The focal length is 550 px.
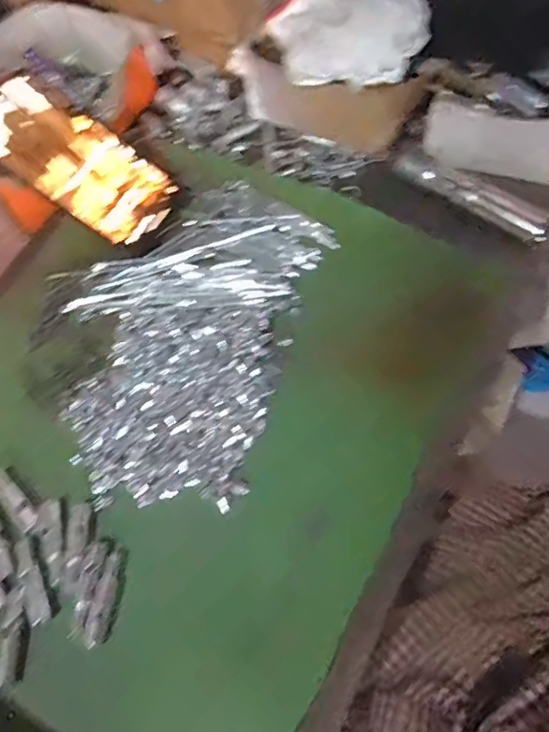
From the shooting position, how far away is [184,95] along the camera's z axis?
1.592 feet

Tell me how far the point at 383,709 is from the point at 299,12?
1.701 feet

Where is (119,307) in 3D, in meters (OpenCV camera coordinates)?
(-0.119, -0.045, 0.415)

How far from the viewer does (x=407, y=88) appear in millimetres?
414

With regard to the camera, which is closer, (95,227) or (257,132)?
(95,227)

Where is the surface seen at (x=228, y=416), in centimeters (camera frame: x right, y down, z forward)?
(-3.2, 3.4, 37.5)

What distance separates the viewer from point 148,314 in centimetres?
41.0

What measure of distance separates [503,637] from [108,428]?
33.5cm

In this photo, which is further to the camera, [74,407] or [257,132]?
[257,132]

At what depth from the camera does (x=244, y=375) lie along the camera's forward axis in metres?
0.387

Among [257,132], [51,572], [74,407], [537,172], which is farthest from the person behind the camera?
[257,132]

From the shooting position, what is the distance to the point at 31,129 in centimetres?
40.9

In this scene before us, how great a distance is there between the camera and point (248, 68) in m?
0.448

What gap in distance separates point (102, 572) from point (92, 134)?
325 mm

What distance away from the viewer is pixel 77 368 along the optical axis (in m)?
0.401

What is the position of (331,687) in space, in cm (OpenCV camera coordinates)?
(3.2, 18.3, 32.6)

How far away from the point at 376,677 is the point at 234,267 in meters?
0.321

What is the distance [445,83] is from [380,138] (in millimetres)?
65

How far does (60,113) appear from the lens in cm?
41.7

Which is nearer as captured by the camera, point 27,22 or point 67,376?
point 67,376

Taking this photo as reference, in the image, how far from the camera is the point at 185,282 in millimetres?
418

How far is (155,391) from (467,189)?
276 millimetres

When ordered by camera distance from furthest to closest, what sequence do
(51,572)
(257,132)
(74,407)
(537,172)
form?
(257,132), (537,172), (74,407), (51,572)
